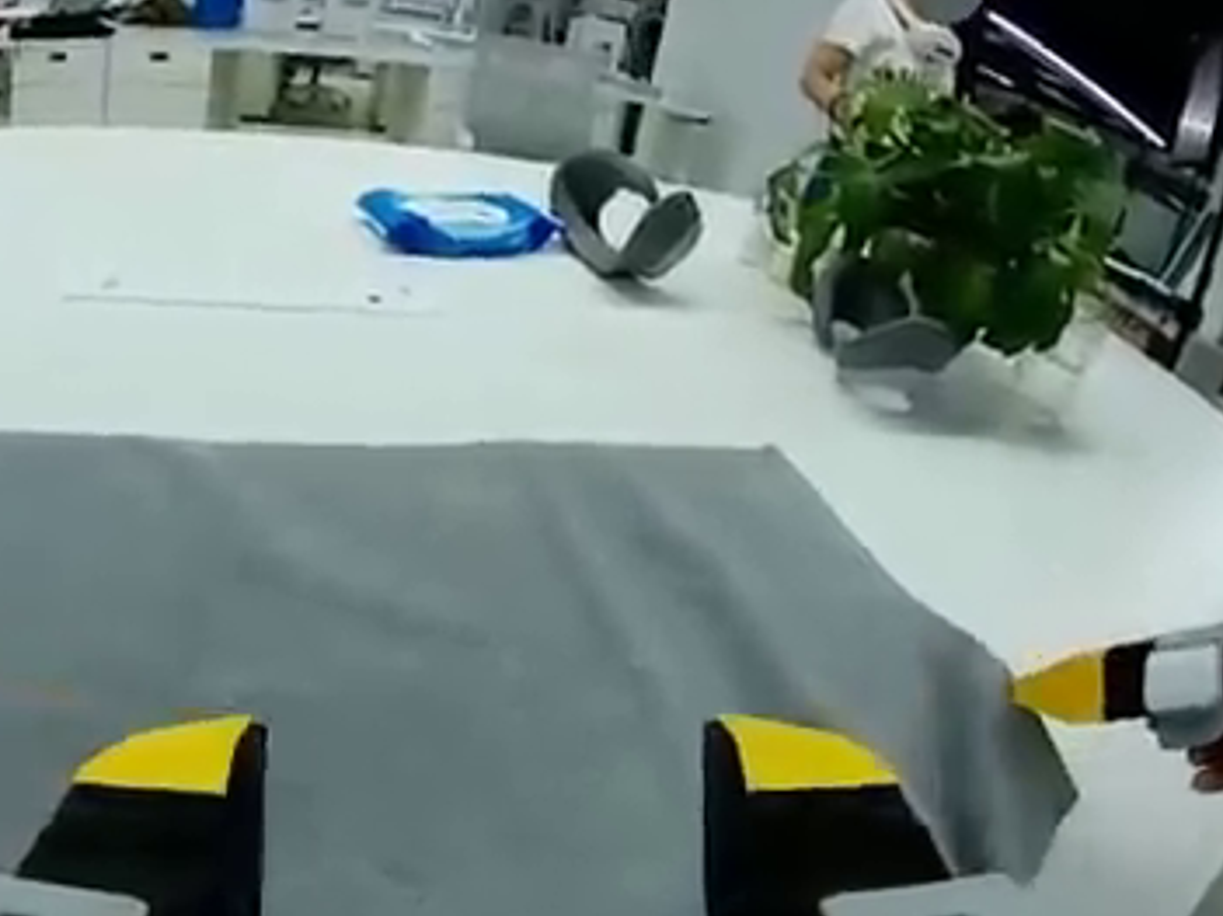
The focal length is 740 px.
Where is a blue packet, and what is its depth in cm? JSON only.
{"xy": [437, 224], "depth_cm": 65.7}
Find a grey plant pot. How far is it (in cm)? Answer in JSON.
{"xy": [876, 336], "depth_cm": 55.8}
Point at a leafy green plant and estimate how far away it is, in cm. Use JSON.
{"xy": [977, 214], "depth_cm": 55.6}
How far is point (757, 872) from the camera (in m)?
0.067
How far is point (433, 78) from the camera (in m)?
2.592
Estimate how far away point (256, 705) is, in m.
0.233
